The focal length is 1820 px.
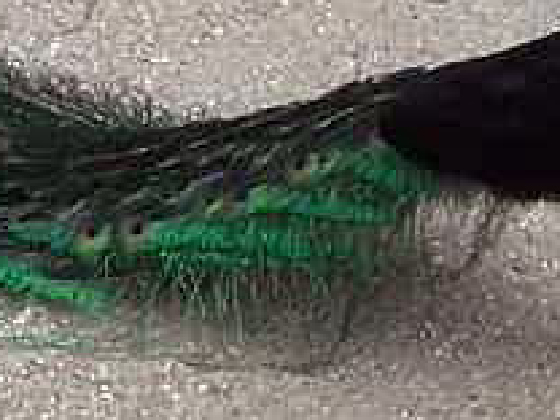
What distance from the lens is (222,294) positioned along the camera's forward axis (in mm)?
3685

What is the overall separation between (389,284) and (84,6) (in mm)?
1548

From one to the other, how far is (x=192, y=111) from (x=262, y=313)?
866mm

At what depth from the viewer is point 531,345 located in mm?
3845

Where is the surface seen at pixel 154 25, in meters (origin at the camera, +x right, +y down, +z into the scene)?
(-0.34, -0.50, 4.87)

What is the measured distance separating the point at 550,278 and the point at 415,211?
1.92 feet

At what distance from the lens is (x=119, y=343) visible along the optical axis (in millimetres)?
3753

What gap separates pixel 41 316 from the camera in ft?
12.6

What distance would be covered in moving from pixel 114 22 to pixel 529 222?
1.37 m

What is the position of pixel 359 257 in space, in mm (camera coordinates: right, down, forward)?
(156, 92, 3594)

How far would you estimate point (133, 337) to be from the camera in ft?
12.3

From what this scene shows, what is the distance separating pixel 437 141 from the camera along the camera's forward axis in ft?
11.3

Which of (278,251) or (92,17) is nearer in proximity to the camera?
(278,251)

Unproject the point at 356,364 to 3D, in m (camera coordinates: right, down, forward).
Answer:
(0.16, 0.32, 3.80)

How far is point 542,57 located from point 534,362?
0.73 metres

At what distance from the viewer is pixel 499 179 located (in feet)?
11.2

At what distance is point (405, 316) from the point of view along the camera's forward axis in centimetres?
389

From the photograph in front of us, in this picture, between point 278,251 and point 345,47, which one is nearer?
point 278,251

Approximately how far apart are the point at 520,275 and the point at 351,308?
1.51ft

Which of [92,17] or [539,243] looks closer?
[539,243]

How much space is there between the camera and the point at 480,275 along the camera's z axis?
13.1 ft
